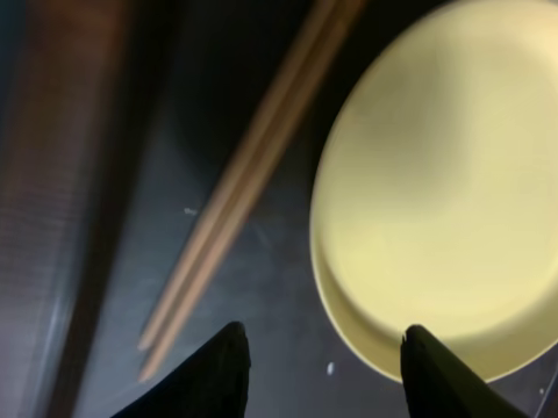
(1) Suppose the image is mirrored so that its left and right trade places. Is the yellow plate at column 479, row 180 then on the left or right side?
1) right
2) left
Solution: 2) left
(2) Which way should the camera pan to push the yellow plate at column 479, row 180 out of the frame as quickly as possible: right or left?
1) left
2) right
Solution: 1) left
